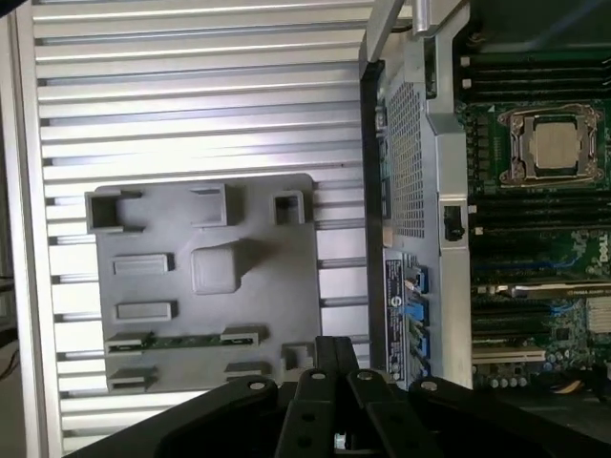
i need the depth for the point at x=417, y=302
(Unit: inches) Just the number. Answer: 9.6
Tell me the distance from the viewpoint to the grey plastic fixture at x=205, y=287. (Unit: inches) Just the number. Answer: 9.2
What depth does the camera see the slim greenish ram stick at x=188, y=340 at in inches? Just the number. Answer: 14.7
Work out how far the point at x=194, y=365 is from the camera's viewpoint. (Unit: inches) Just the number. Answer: 14.7
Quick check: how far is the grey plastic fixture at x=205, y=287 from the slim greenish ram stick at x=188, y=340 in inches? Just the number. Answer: 6.5
